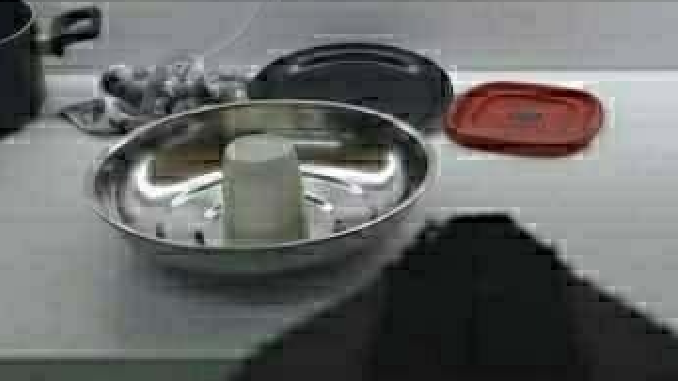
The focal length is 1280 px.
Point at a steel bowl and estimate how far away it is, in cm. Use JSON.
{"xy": [153, 186], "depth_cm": 115.4}
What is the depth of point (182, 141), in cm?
117.8
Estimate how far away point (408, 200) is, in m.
1.067
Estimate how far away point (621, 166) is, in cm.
123.2
